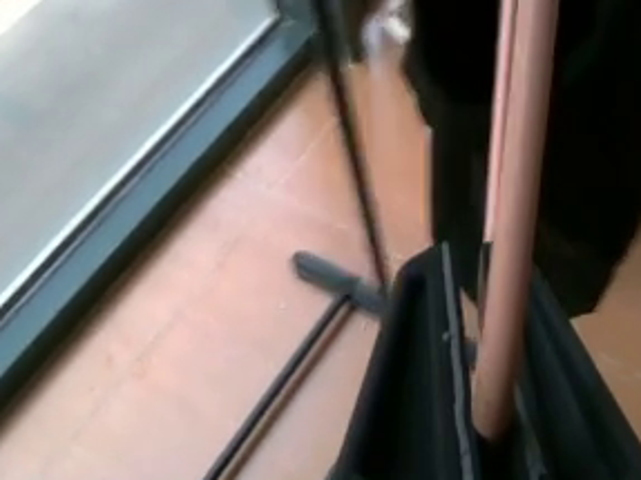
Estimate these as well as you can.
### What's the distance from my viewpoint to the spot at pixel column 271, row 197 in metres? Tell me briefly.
Somewhere near 1.41m.

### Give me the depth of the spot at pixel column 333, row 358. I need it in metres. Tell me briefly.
1.19m.

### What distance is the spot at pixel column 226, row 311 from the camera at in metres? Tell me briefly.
The depth is 1.28m.

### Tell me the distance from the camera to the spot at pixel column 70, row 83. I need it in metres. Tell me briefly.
I'd say 1.25m.

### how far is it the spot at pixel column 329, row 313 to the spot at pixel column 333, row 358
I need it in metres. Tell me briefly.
Just about 0.08m.

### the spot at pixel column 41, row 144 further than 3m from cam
no

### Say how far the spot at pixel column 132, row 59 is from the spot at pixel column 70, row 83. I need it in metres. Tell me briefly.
Somewhere around 0.13m.

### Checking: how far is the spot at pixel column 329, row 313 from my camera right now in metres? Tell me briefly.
That's 1.22m.

